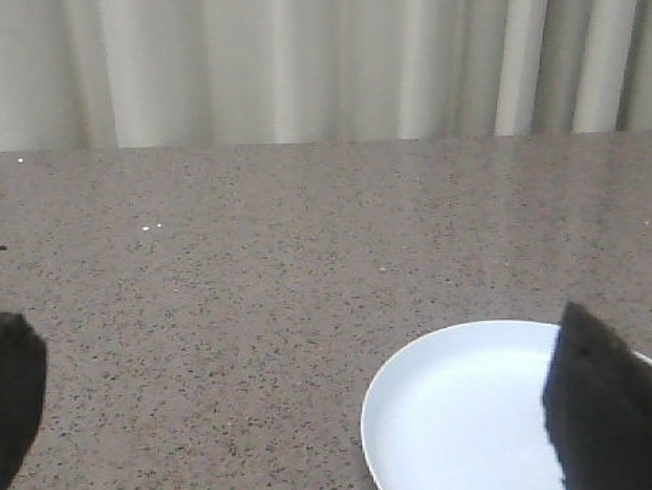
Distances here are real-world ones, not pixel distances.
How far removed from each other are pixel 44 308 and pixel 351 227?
24.7 centimetres

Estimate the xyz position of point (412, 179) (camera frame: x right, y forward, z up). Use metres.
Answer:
(0.082, 0.663, 0.062)

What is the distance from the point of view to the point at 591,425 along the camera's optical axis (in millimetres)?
91

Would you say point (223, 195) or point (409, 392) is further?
point (223, 195)

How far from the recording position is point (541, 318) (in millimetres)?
472

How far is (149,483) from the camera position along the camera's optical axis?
0.359 m

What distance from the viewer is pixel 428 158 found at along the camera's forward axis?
2.327ft

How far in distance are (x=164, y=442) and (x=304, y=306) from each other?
145 mm

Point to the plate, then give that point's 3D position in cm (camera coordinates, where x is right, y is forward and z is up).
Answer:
(475, 446), at (7.8, 37.8, -10.6)

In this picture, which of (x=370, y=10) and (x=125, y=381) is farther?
(x=370, y=10)

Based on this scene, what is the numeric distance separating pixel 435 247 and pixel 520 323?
0.432 feet

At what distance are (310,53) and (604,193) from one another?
0.316 metres

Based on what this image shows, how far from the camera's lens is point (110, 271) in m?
0.533

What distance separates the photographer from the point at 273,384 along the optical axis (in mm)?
421

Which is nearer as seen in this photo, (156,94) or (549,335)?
(549,335)

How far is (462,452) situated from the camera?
375mm

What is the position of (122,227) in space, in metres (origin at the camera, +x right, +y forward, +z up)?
(-0.175, 0.593, 0.015)

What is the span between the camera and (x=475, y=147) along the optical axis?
2.401ft
